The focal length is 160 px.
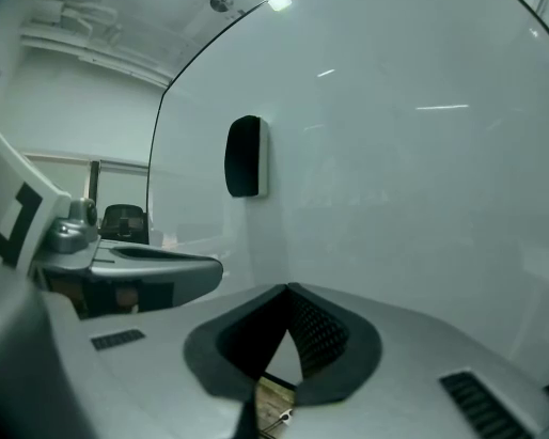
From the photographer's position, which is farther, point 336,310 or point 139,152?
point 139,152

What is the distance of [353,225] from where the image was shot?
15.6cm

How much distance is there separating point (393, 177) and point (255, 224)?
0.589 feet

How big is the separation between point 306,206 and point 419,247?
0.126 meters

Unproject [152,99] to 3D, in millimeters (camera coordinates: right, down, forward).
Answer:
(-1699, -1572, 1568)

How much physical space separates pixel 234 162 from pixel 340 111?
15.1 cm

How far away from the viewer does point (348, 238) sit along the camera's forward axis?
15.9 centimetres

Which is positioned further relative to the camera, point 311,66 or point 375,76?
point 311,66

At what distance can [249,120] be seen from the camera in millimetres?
193

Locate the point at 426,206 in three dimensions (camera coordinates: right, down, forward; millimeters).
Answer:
(140, -9, 114)

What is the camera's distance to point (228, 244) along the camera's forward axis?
0.266 m

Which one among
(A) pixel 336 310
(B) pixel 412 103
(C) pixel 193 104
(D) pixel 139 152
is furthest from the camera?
(D) pixel 139 152

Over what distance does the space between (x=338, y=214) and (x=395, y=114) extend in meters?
0.124

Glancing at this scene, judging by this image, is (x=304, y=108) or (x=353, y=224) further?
(x=304, y=108)

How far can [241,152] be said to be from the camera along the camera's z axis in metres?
0.203

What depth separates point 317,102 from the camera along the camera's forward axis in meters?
0.167

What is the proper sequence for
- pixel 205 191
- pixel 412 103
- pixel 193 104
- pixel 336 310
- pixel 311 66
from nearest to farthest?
pixel 336 310 → pixel 412 103 → pixel 311 66 → pixel 205 191 → pixel 193 104

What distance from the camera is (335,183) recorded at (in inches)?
6.42

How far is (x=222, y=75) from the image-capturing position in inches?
10.98

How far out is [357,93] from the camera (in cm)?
13.9

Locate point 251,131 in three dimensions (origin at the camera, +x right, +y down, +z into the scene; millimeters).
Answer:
(-31, -114, 192)

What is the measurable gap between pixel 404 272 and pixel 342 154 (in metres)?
0.138

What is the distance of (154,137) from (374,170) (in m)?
0.791
